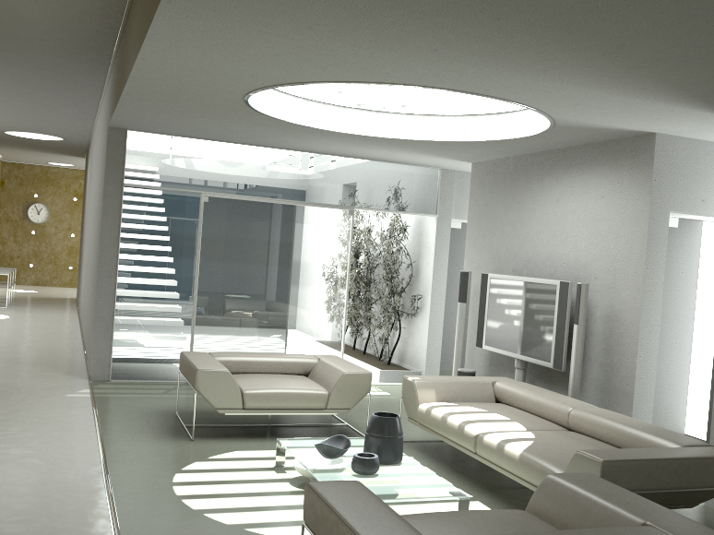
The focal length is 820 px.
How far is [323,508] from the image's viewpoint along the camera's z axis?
3.26 metres

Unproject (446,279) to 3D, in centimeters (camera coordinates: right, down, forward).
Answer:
(115, 16, 1040)

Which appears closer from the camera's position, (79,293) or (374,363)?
(374,363)

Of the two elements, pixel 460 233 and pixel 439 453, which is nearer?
pixel 439 453

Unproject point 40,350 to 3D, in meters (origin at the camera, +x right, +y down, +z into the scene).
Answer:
(-4.11, 1.07, 10.81)

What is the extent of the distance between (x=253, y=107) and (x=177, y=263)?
2.90 meters

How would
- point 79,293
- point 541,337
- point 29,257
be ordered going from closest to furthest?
point 541,337
point 79,293
point 29,257

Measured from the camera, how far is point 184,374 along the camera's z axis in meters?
7.04

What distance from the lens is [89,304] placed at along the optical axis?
430 inches

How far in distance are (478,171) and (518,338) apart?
90.8 inches

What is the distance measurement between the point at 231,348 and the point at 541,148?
13.4ft

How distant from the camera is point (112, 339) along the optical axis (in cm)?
891

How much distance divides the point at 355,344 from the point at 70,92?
5239mm

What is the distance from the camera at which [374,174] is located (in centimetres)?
982

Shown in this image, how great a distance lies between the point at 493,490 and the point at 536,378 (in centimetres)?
229

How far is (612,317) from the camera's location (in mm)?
6701

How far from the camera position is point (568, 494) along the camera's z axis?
372cm

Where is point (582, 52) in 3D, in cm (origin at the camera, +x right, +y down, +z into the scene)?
(117, -112, 420)

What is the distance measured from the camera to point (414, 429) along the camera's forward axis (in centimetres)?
747

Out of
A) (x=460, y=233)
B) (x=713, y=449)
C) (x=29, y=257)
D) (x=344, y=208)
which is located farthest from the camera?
(x=29, y=257)

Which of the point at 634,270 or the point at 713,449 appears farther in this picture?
the point at 634,270

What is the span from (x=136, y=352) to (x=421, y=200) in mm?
3768

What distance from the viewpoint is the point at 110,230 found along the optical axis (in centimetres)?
885
